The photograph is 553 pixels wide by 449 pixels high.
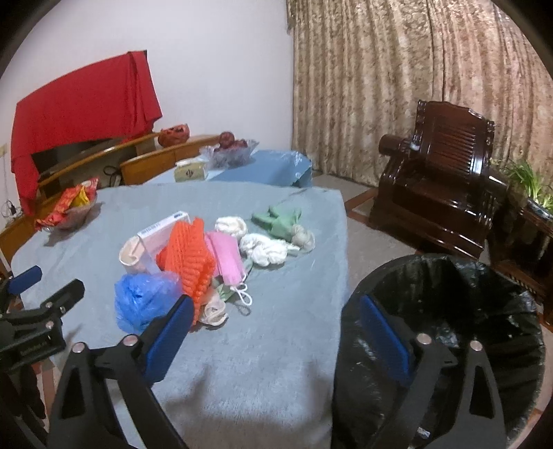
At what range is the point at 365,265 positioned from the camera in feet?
3.408

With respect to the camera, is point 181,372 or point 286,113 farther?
point 286,113

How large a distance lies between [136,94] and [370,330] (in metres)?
1.613

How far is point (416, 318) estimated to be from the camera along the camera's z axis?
0.281 m

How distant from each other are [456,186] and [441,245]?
62.2 cm

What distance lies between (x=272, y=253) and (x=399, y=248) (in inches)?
44.19

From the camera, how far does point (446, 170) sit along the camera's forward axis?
46.63 inches

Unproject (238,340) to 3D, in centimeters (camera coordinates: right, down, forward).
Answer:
(-4.3, 11.8, 21.6)

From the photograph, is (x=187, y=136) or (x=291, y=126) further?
(x=291, y=126)

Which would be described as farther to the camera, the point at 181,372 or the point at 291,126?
the point at 291,126

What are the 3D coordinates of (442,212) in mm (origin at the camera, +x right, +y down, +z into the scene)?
(915, -129, 909)

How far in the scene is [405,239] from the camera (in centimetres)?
121.1

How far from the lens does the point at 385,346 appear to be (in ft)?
0.252

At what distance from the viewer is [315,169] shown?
8.132 ft

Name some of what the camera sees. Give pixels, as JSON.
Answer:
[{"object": "black-lined bin", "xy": [484, 311]}]

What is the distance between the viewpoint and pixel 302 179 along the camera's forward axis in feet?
3.536

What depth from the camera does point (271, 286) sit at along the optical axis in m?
0.288

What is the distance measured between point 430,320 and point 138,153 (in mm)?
1649
